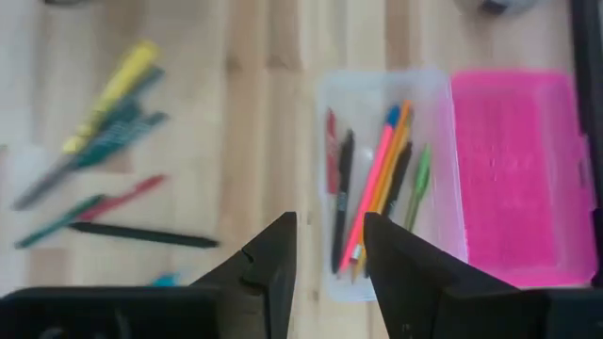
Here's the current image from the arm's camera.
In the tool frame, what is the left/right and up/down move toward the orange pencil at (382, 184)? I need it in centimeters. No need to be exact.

7 cm right; 6 cm down

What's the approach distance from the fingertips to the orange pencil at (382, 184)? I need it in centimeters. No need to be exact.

~19 cm

